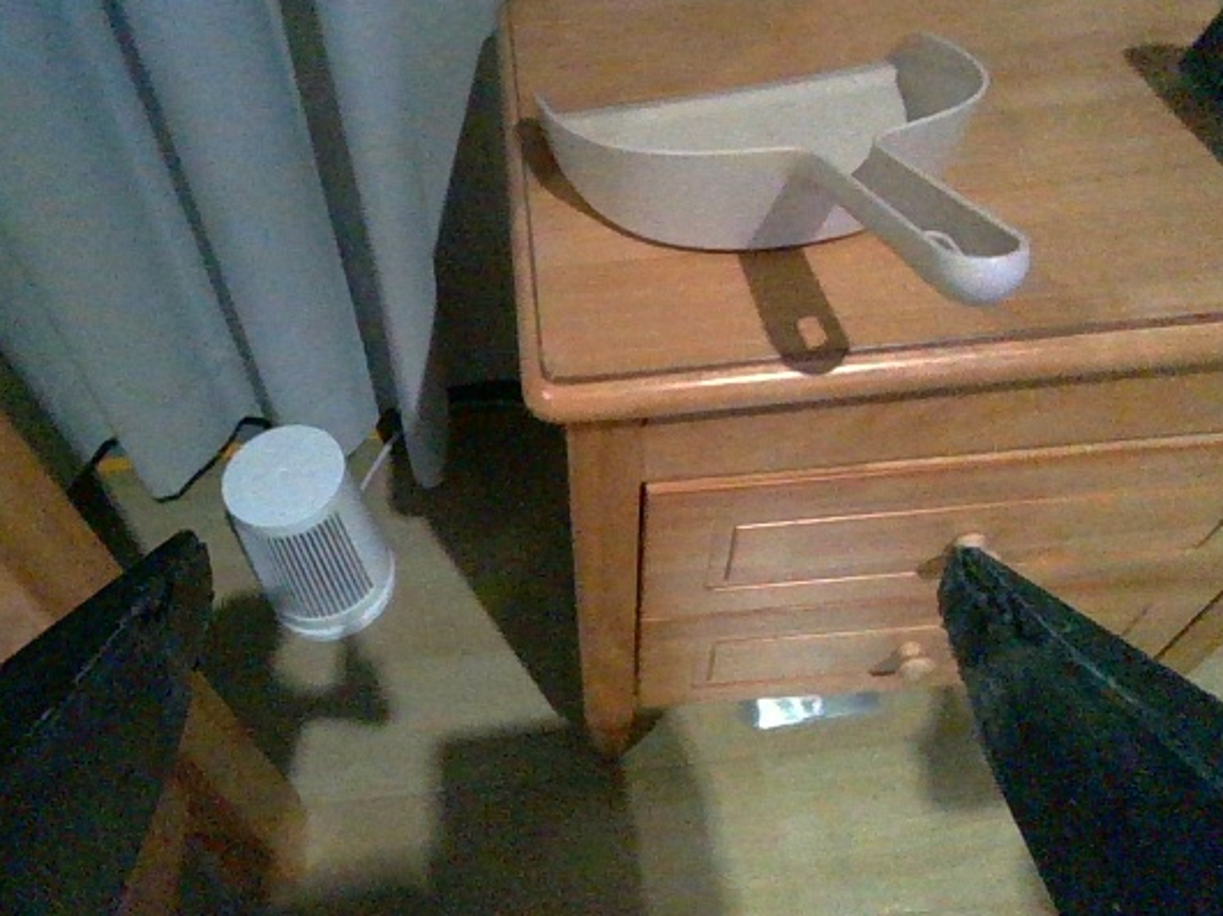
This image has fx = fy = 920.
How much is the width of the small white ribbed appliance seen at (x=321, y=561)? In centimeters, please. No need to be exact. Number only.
11
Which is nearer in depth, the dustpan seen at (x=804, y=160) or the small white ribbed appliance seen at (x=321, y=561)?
dustpan
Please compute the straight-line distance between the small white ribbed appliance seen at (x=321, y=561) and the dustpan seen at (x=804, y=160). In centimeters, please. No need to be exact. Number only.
56
